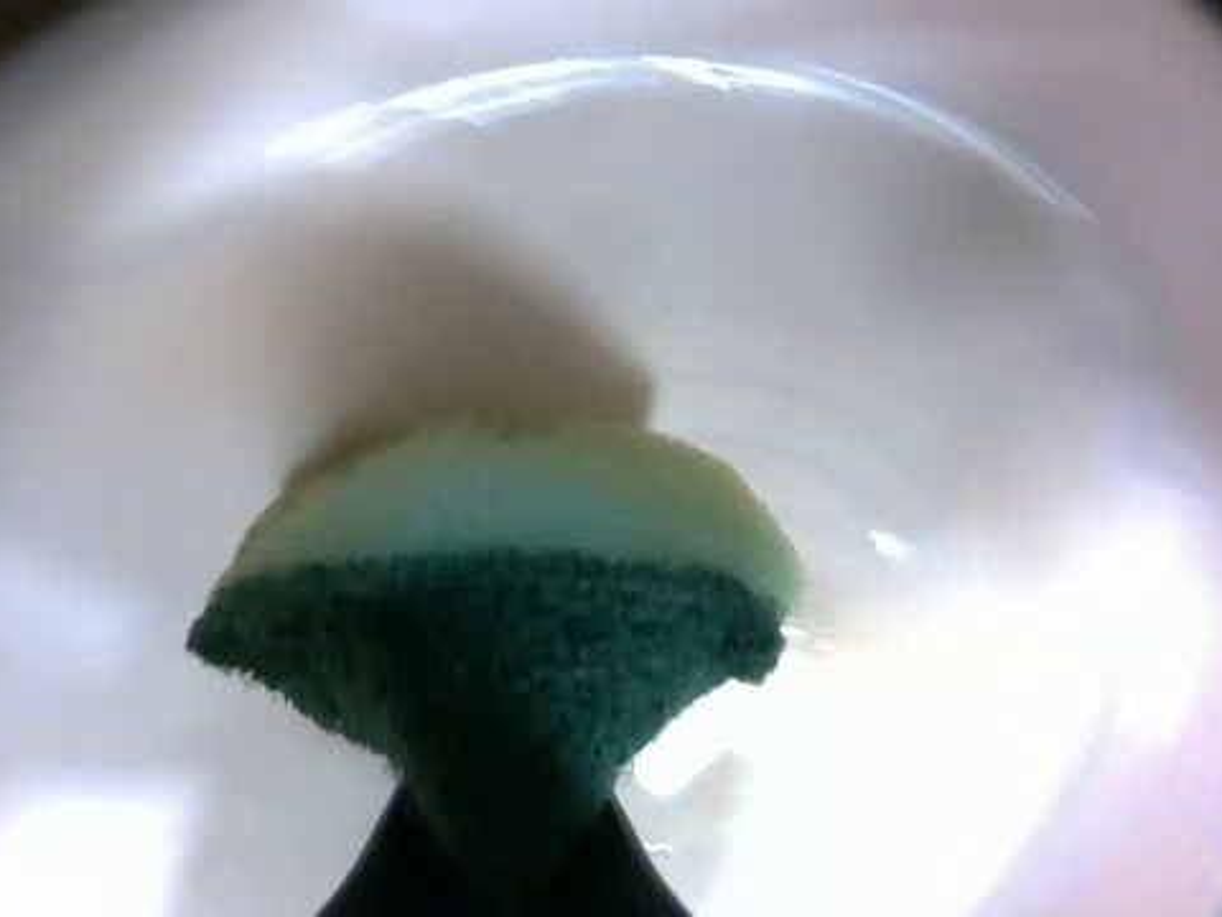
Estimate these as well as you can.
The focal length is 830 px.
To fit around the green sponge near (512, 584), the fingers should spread 0.039m.
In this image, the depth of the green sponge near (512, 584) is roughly 0.069m.
